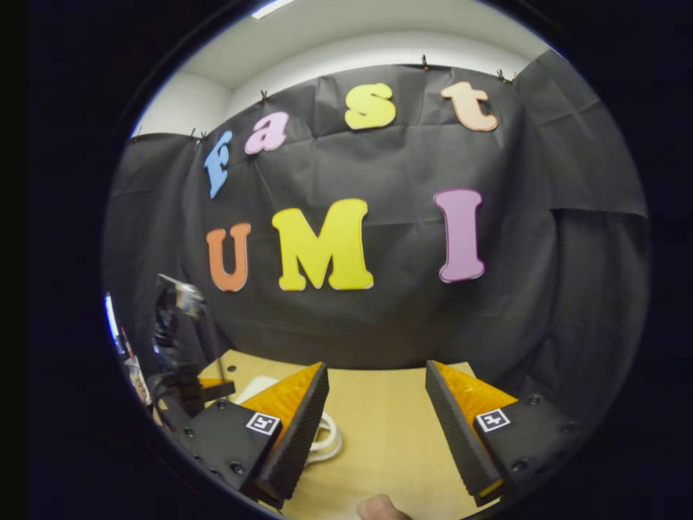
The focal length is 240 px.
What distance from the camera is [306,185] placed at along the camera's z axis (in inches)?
30.38

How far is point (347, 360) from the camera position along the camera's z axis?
79.8 centimetres

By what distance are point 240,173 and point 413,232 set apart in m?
0.779

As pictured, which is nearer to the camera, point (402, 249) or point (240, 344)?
point (402, 249)

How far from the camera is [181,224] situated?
1077 mm

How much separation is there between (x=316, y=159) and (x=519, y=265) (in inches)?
31.59

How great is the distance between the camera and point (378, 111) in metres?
0.682

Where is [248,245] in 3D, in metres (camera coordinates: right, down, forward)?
(-0.387, -0.074, 0.883)

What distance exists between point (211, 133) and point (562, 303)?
188.7 centimetres

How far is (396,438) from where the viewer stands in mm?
440

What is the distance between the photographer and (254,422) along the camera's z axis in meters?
0.068

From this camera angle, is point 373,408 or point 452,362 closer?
point 373,408

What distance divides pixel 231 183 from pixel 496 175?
1034 millimetres

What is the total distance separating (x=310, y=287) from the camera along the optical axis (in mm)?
791

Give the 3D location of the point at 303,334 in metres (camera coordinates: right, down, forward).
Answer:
(-0.163, 0.304, 0.827)

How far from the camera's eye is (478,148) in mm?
615

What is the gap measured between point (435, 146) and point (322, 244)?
521mm

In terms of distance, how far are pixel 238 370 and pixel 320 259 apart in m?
0.674

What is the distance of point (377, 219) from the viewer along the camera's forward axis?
70.5cm

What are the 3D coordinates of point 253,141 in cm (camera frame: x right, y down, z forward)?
(-40.6, -58.1, 84.3)
